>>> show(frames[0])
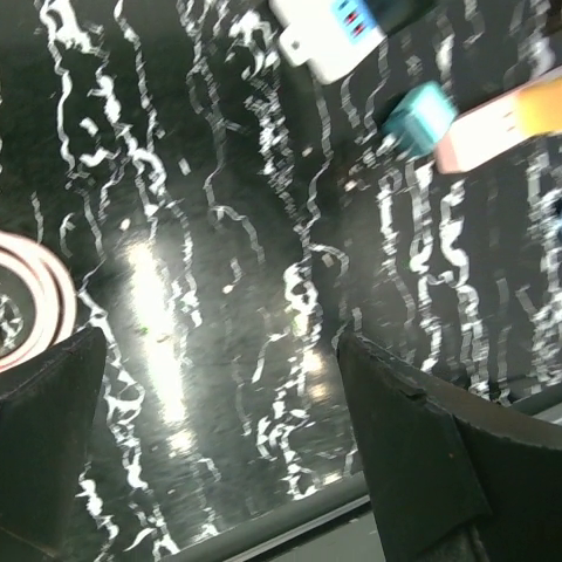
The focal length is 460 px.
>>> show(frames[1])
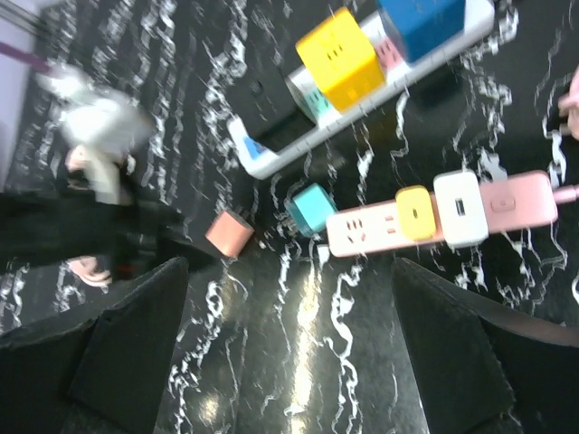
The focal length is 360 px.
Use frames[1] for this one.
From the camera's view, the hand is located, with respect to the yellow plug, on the left.
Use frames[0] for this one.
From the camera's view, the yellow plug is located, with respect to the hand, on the right.
